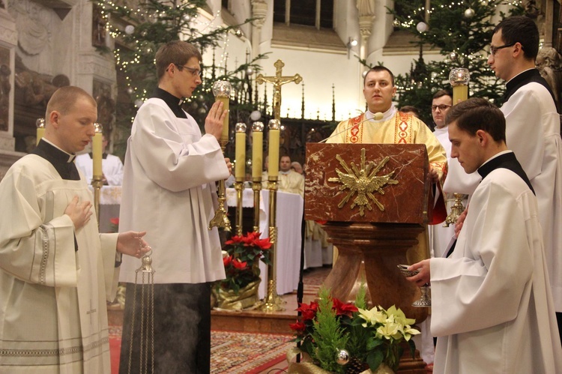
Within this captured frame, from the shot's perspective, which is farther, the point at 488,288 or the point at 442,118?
the point at 442,118

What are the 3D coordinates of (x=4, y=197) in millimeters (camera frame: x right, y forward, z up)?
(-1093, 2742, -41)

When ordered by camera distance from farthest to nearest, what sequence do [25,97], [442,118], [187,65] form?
[25,97], [442,118], [187,65]

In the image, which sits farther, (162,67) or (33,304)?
(162,67)

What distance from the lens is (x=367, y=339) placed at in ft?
11.7

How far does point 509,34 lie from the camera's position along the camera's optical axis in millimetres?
3332

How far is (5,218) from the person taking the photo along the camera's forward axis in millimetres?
2705

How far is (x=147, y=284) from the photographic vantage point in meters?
3.59

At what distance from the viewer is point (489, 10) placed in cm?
926

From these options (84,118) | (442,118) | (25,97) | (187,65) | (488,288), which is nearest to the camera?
(488,288)

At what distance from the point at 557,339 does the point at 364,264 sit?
1.42 m

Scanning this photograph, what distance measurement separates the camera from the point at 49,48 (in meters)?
9.44

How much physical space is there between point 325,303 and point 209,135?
1.07 m

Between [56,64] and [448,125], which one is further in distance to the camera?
[56,64]

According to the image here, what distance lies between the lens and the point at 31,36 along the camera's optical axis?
9000 millimetres

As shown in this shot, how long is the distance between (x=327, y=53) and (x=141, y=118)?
1547cm

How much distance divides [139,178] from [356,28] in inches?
620

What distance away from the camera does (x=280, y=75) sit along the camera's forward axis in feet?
21.9

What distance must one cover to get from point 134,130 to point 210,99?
5.97 metres

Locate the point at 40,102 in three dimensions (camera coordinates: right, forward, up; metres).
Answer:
(-3.10, 8.98, 1.09)

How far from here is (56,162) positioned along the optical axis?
294 cm

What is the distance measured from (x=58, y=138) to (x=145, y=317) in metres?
1.14

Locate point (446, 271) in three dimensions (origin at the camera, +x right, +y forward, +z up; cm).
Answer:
(62, 260, -32)
